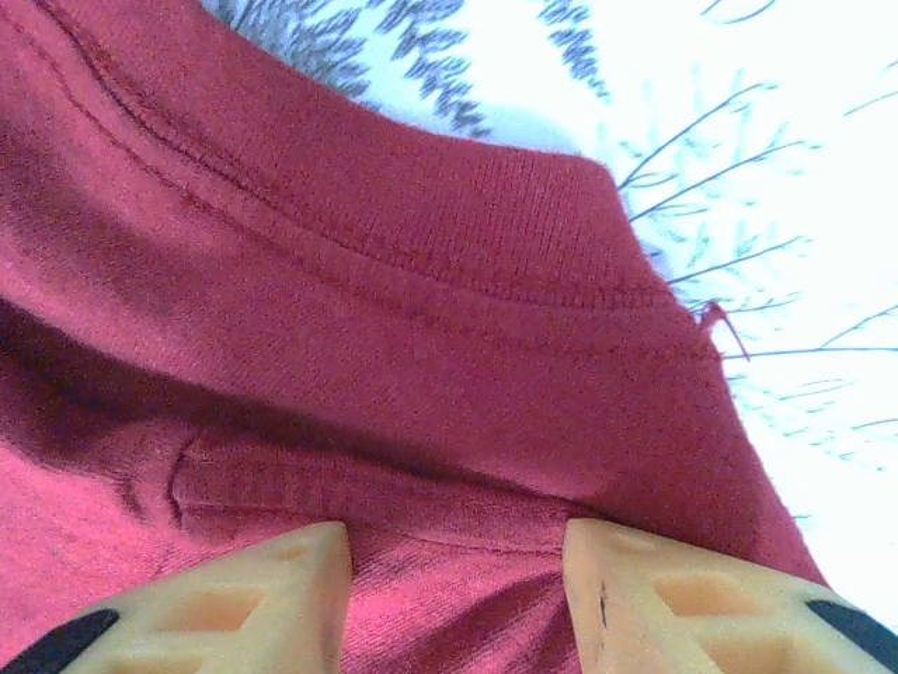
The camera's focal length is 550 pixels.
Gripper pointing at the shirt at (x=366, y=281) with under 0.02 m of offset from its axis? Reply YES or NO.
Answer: NO
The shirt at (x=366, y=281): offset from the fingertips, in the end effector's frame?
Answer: left by 0.014 m, up by 0.043 m, forward by 0.011 m
